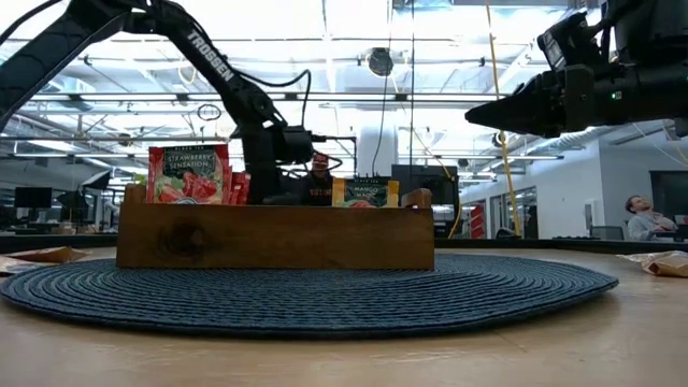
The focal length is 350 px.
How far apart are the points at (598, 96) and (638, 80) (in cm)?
3.4
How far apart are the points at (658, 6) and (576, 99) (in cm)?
15.3
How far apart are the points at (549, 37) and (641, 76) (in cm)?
9.1
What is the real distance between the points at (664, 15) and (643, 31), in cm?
1.9
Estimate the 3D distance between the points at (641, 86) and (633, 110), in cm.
2.2
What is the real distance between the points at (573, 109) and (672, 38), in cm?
14.8
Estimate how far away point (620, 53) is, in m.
0.365
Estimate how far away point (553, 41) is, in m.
0.360
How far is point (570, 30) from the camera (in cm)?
33.0
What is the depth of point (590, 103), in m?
0.285
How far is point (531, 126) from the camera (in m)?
0.346
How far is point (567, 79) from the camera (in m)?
0.287
